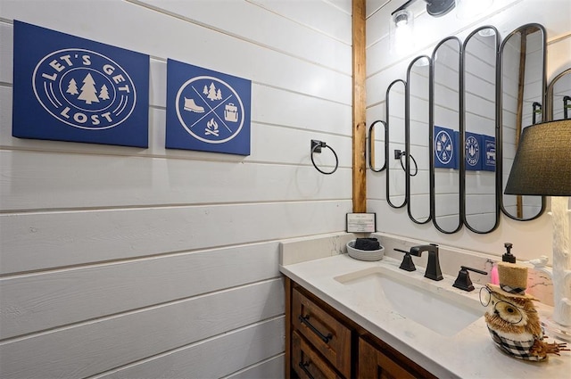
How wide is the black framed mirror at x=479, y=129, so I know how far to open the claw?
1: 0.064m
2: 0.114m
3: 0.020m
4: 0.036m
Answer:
2
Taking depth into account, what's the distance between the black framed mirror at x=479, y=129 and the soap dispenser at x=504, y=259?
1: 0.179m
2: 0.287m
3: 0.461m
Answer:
3
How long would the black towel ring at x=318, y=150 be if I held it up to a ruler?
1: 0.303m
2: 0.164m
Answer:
2
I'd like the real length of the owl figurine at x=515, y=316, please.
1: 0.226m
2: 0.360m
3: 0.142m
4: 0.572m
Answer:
1
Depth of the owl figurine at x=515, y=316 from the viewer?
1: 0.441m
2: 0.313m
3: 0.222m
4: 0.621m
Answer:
4
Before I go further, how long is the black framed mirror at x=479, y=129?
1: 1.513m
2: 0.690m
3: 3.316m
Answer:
2
